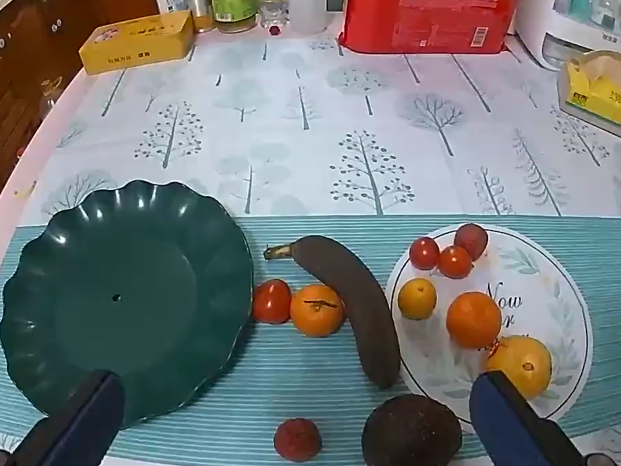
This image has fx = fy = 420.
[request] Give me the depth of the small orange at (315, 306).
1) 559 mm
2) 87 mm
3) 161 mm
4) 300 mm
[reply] 4
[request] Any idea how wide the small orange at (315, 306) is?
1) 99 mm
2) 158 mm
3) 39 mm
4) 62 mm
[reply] 3
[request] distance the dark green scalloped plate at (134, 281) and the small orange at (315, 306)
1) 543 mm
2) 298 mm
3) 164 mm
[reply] 3
